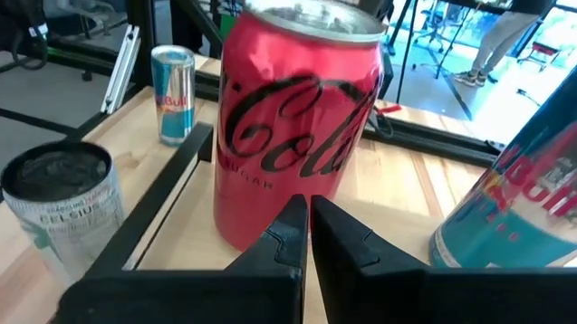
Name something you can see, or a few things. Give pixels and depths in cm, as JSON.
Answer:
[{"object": "red Coca-Cola can", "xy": [297, 118], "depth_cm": 10.5}]

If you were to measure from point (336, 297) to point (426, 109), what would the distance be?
299.5 cm

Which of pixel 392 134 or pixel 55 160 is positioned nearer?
pixel 55 160

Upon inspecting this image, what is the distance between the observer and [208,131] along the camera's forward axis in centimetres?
19.4

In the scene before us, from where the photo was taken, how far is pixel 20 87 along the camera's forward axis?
177.6 centimetres

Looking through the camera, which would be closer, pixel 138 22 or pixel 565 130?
pixel 565 130

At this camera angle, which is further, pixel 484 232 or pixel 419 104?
pixel 419 104

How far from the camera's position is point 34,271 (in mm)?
274

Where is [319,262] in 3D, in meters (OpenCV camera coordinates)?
(0.009, 0.031, 0.090)

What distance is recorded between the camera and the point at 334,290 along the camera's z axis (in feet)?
0.249

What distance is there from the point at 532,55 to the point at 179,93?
4793 millimetres

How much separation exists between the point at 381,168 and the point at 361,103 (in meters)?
0.413

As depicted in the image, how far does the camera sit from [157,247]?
6.22 inches

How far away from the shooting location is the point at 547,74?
12.410 feet

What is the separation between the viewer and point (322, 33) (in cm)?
9.3

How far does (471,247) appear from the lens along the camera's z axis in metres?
0.158

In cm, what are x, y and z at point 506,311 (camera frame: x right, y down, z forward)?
(2.6, 1.8, 3.6)

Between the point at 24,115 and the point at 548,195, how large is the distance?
2.169 meters
